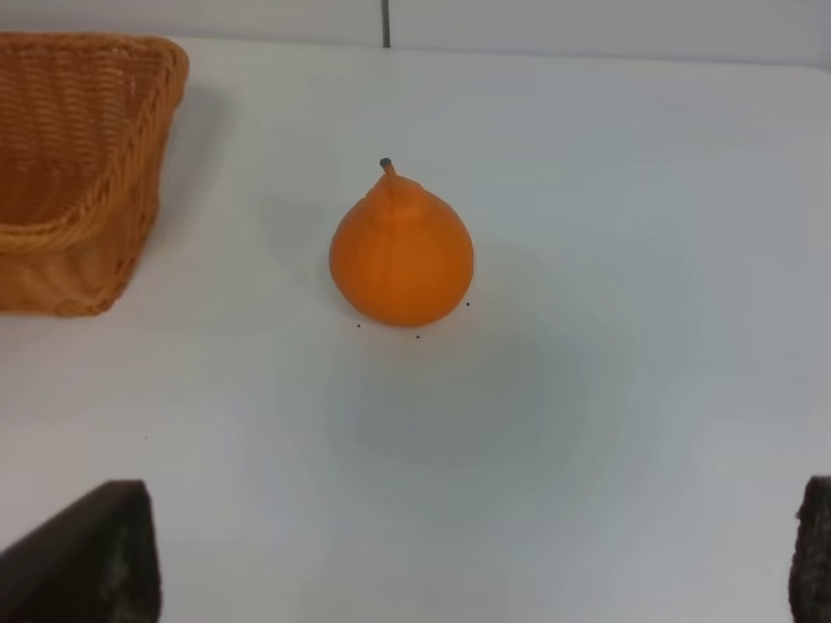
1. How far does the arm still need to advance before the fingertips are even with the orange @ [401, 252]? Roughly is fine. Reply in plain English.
The forward distance from the fingertips along the tool axis to the orange @ [401, 252] is 34 cm.
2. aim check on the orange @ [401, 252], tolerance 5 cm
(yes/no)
No
